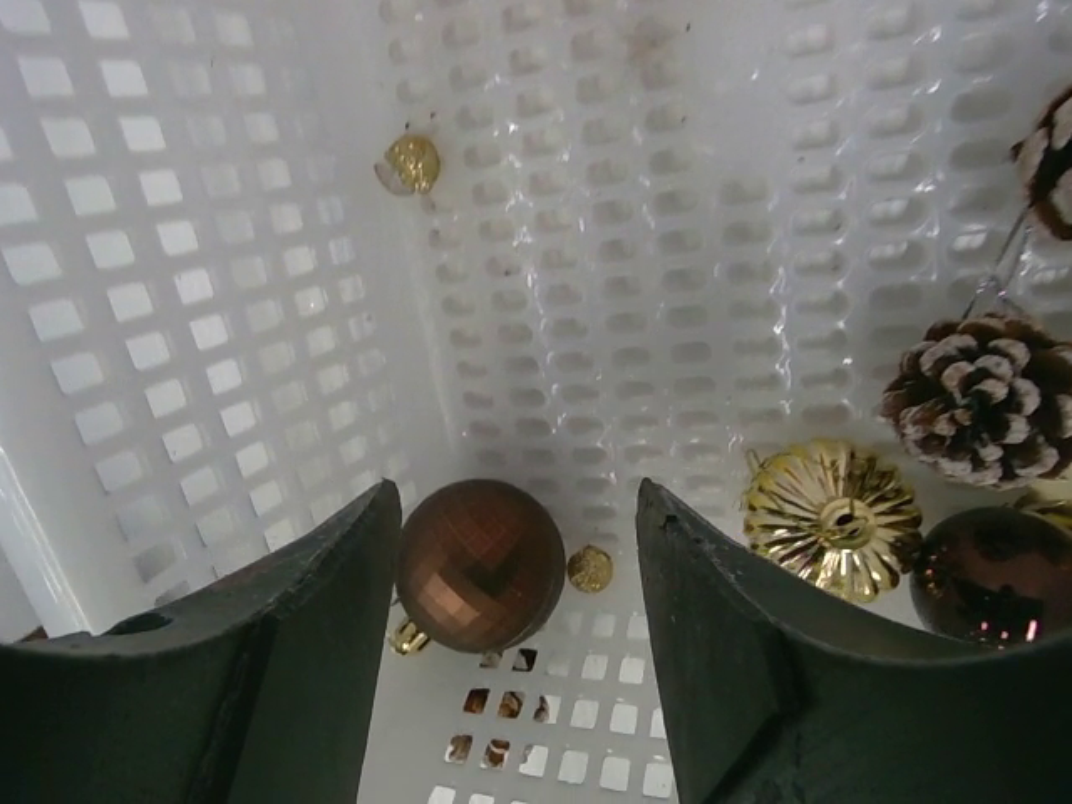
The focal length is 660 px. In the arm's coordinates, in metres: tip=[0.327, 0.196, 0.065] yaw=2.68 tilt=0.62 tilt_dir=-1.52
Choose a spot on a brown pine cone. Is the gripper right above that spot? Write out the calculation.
Brown pine cone: at (977, 402)
Spot straight below the gripper: (575, 426)
Offset right in the image ≈ 0.088 m
Offset up in the image ≈ 0.029 m
Image right, in the arm's axes = (cos(yaw), sin(yaw)) = (cos(2.68), sin(2.68)) = (-0.895, 0.445)
Image up, in the arm's axes = (-sin(yaw), cos(yaw)) = (-0.445, -0.895)
Move = offset right × image right + offset up × image up = 0.088 × (-0.895, 0.445) + 0.029 × (-0.445, -0.895) = (-0.092, 0.013) m
New position = tip + move = (0.327, 0.196) + (-0.092, 0.013) = (0.235, 0.209) m
Distance to move = √((-0.092)² + 0.013²) = 0.093 m
Lined up (within 0.02 m)? 0.093 ≥ 0.02, so no
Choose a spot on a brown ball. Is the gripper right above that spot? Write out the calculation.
Brown ball: at (481, 560)
Spot straight below the gripper: (575, 426)
Offset right in the image ≈ -0.013 m
Offset up in the image ≈ -0.025 m
Image right, in the arm's axes = (cos(yaw), sin(yaw)) = (cos(2.68), sin(2.68)) = (-0.895, 0.445)
Image up, in the arm's axes = (-sin(yaw), cos(yaw)) = (-0.445, -0.895)
Move = offset right × image right + offset up × image up = -0.013 × (-0.895, 0.445) + (-0.025) × (-0.445, -0.895) = (0.023, 0.017) m
New position = tip + move = (0.327, 0.196) + (0.023, 0.017) = (0.350, 0.213) m
Distance to move = √(0.023² + 0.017²) = 0.029 m
Lined up (within 0.02 m)? 0.029 ≥ 0.02, so no
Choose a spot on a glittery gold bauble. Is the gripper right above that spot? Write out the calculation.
Glittery gold bauble: at (831, 515)
Spot straight below the gripper: (575, 426)
Offset right in the image ≈ 0.068 m
Offset up in the image ≈ -0.005 m
Image right, in the arm's axes = (cos(yaw), sin(yaw)) = (cos(2.68), sin(2.68)) = (-0.895, 0.445)
Image up, in the arm's axes = (-sin(yaw), cos(yaw)) = (-0.445, -0.895)
Move = offset right × image right + offset up × image up = 0.068 × (-0.895, 0.445) + (-0.005) × (-0.445, -0.895) = (-0.059, 0.035) m
New position = tip + move = (0.327, 0.196) + (-0.059, 0.035) = (0.268, 0.231) m
Distance to move = √((-0.059)² + 0.035²) = 0.069 m
Lined up (within 0.02 m)? 0.069 ≥ 0.02, so no
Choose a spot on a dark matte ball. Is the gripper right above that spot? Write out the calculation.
Dark matte ball: at (992, 582)
Spot straight below the gripper: (575, 426)
Offset right in the image ≈ 0.101 m
Offset up in the image ≈ -0.012 m
Image right, in the arm's axes = (cos(yaw), sin(yaw)) = (cos(2.68), sin(2.68)) = (-0.895, 0.445)
Image up, in the arm's axes = (-sin(yaw), cos(yaw)) = (-0.445, -0.895)
Move = offset right × image right + offset up × image up = 0.101 × (-0.895, 0.445) + (-0.012) × (-0.445, -0.895) = (-0.085, 0.056) m
New position = tip + move = (0.327, 0.196) + (-0.085, 0.056) = (0.242, 0.252) m
Distance to move = √((-0.085)² + 0.056²) = 0.102 m
Lined up (within 0.02 m)? 0.102 ≥ 0.02, so no
